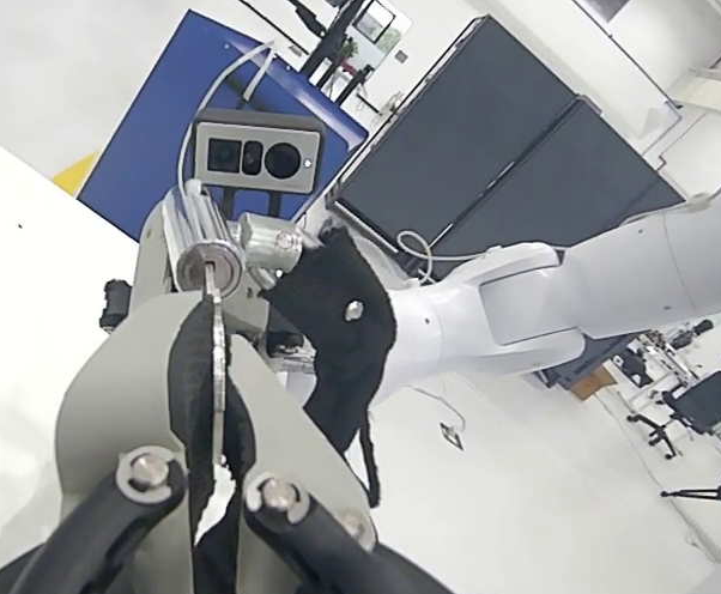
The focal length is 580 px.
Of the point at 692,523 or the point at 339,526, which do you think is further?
the point at 692,523

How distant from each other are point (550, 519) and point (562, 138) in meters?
2.33

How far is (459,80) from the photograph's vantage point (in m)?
3.91

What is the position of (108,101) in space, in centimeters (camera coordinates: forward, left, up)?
(306.4, 139.0, 111.8)

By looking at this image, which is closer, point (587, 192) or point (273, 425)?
point (273, 425)

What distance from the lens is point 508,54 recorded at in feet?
12.73

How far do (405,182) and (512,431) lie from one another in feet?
5.76

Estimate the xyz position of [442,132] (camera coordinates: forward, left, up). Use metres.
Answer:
(4.009, -0.509, 1.057)

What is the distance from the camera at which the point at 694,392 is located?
6.79m

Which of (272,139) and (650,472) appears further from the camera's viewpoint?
(650,472)

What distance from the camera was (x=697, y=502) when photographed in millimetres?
5667

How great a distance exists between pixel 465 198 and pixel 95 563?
4202mm

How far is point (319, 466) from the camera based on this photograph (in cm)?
9.7

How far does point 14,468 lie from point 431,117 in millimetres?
3911

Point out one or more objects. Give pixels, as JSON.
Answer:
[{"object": "silver lock cylinder", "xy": [222, 261]}, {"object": "flat metal key", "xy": [217, 355]}]

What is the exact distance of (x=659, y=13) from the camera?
23.591ft

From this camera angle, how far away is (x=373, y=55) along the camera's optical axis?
21.433 ft

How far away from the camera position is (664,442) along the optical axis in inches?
264.46
